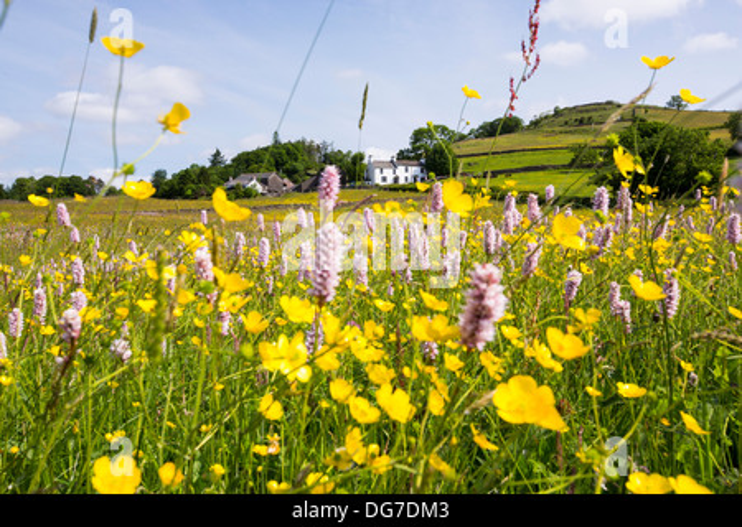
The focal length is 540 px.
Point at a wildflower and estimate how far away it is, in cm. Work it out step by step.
Position in the image: (482, 307)
Edges: (474, 348), (490, 264)
Size in the image = √((490 − 474)² + (348 − 264)²) = 86 px
True size ≈ 4.2 cm
Distance = focal length × true size ÷ size in the image = 540 × 4.2 ÷ 86 = 26.4 cm
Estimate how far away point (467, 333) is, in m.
0.26
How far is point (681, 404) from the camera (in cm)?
29.9
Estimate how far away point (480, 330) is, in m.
0.26
